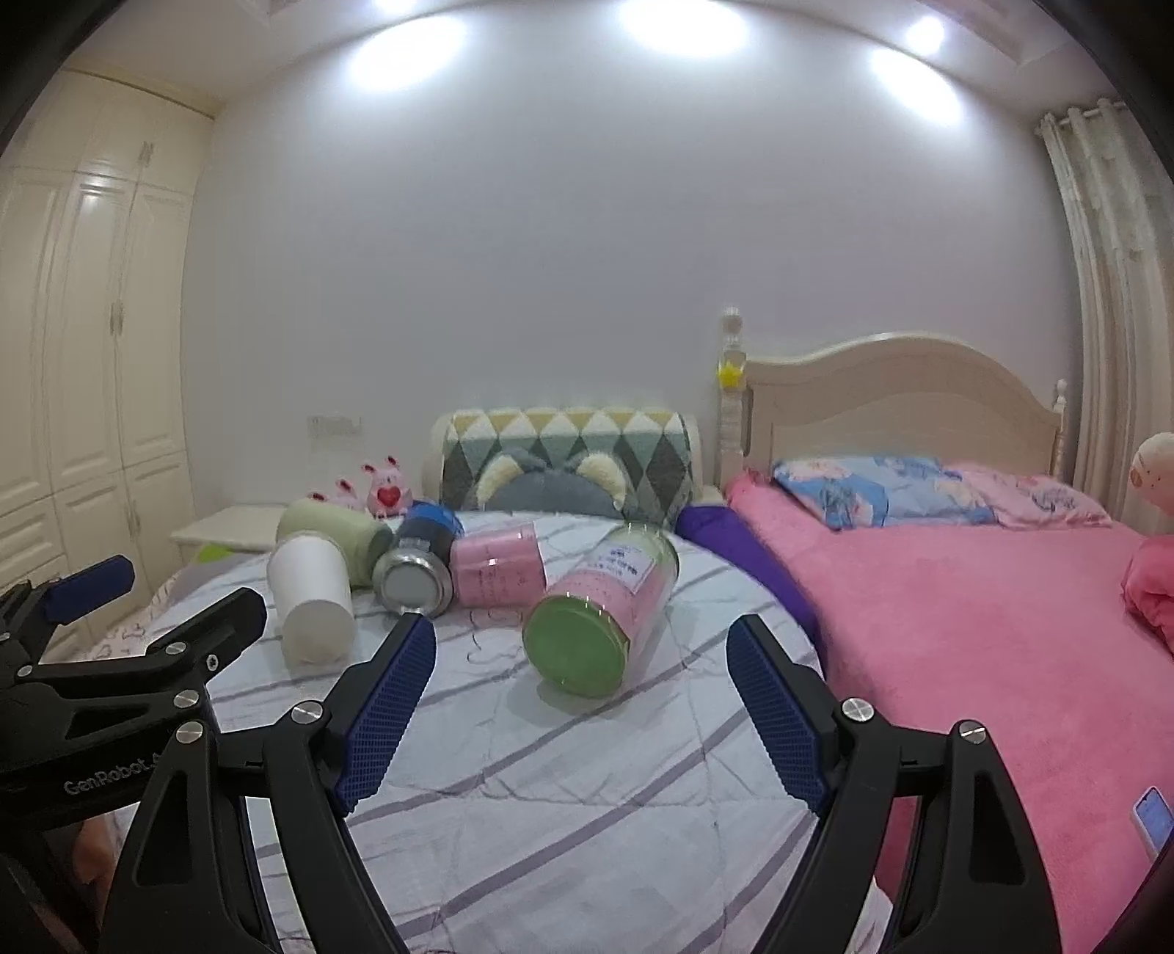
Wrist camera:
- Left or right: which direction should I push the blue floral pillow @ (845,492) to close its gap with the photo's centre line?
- Left
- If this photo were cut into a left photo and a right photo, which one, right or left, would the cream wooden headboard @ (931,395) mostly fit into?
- Right
